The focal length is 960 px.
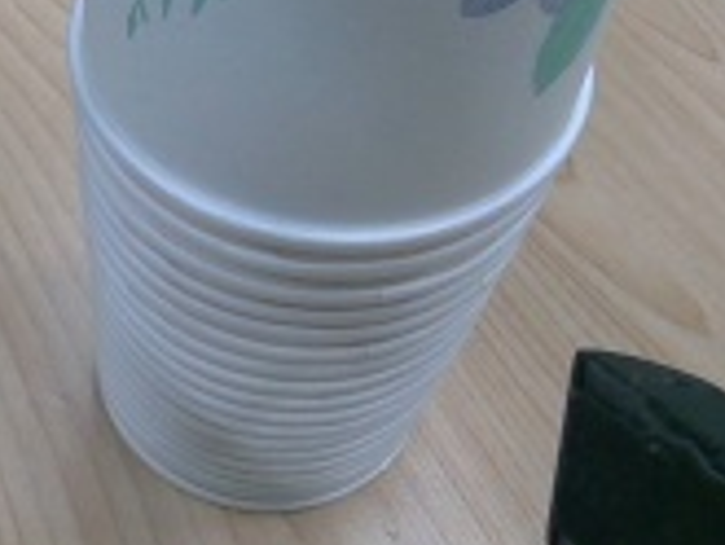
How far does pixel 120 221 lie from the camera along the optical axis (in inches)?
5.28

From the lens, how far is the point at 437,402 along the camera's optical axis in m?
0.22

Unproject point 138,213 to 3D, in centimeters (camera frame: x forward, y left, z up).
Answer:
(12.7, 3.0, 0.8)

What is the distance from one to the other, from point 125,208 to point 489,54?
0.05 metres

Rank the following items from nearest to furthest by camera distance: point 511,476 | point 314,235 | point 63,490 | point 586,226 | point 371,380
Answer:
point 314,235 < point 371,380 < point 63,490 < point 511,476 < point 586,226

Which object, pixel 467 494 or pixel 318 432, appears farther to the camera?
pixel 467 494

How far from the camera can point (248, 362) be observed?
0.15 meters

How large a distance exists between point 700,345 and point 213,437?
125 mm

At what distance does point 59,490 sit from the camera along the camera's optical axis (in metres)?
0.19

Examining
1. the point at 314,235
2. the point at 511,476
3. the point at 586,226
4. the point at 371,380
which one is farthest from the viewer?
the point at 586,226

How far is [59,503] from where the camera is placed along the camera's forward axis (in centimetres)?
18.8

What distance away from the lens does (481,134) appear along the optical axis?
11.4 cm

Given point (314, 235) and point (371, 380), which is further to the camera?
point (371, 380)

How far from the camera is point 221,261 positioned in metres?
0.13

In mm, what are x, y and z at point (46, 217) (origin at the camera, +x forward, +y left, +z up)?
(227, 77, 14)

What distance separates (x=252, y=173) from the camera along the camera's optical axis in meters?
0.11

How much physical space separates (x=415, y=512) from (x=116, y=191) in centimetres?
10.7

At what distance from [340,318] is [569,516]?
1.80 inches

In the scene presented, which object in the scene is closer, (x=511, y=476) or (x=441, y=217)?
(x=441, y=217)

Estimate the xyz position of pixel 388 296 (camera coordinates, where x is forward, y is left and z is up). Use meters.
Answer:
(0.133, -0.003, -0.003)

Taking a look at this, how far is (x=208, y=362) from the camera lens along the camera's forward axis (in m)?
0.15

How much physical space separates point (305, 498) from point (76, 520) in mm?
47
